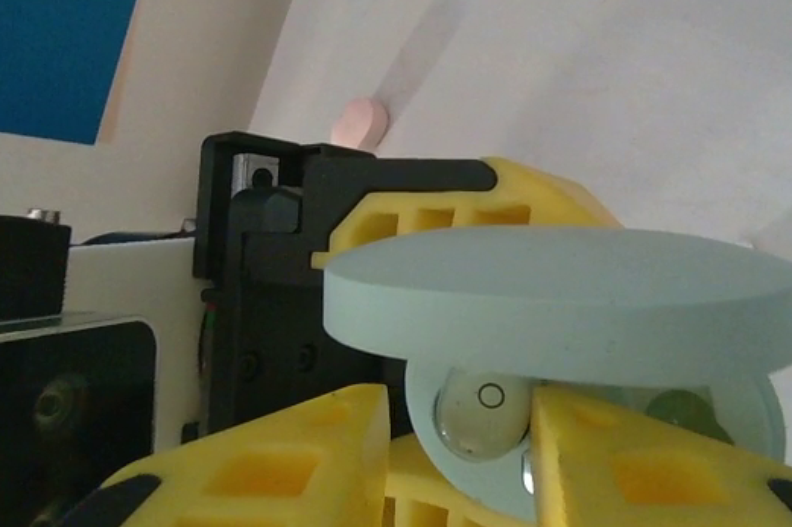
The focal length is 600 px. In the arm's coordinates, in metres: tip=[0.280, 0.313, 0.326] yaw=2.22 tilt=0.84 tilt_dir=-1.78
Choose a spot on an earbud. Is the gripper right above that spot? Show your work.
Earbud: pixel (482, 410)
Where the gripper would land: (480, 406)
Error right in the picture: about 0.000 m
Error up in the picture: about -0.001 m
Picture right, in the arm's axes = (cos(yaw), sin(yaw)) = (cos(2.22), sin(2.22)) = (-0.605, 0.797)
Picture up, in the arm's axes = (-sin(yaw), cos(yaw)) = (-0.797, -0.605)
Move = error right * picture right + error up * picture up = 0.000 * (-0.605, 0.797) + (-0.001) * (-0.797, -0.605) = (0.001, 0.001) m
New position = tip + move = (0.280, 0.313) + (0.001, 0.001) = (0.281, 0.314) m
Length of the move = sqrt(0.001^2 + 0.001^2) = 0.001 m
Lined up (within 0.02 m)? 0.001 < 0.02, so yes
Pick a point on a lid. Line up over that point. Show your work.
Lid: pixel (564, 304)
Where the gripper would land: (480, 406)
Error right in the picture: about 0.031 m
Error up in the picture: about 0.018 m
Picture right, in the arm's axes = (cos(yaw), sin(yaw)) = (cos(2.22), sin(2.22)) = (-0.605, 0.797)
Picture up, in the arm's axes = (-sin(yaw), cos(yaw)) = (-0.797, -0.605)
Move = error right * picture right + error up * picture up = 0.031 * (-0.605, 0.797) + 0.018 * (-0.797, -0.605) = (-0.033, 0.014) m
New position = tip + move = (0.280, 0.313) + (-0.033, 0.014) = (0.247, 0.327) m
Length of the move = sqrt((-0.033)^2 + 0.014^2) = 0.036 m
Already lined up (within 0.02 m)? 0.036 >= 0.02, so no
